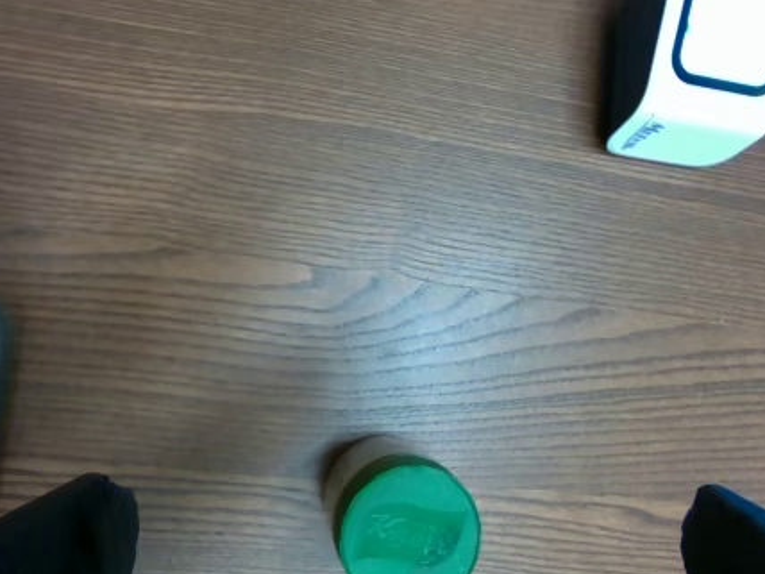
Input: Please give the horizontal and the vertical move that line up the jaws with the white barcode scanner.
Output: Right 17.3 centimeters, then up 6.7 centimeters
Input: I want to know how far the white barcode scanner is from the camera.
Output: 32.5 centimeters
